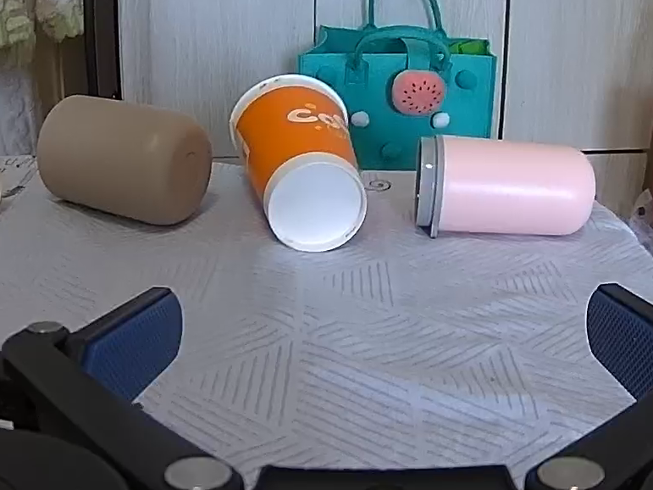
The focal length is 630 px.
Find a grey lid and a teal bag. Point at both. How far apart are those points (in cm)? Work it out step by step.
Grey lid: pixel (429, 185), depth ≈ 38.5 cm
Teal bag: pixel (399, 102), depth ≈ 92.1 cm
Gap across the image ≈ 9.3 cm
Depth gap = 92.1 - 38.5 = 53.6 cm
Straight-line distance = √(gap across the image² + depth gap²) = √(9.3² + 53.6²) = 54.4 cm
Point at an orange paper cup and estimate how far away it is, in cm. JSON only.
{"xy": [301, 164], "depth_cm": 35.5}
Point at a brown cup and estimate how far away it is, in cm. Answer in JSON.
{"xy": [124, 158], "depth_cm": 36.7}
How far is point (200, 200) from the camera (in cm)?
40.7
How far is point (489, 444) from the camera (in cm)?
21.6
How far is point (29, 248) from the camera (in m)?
0.342
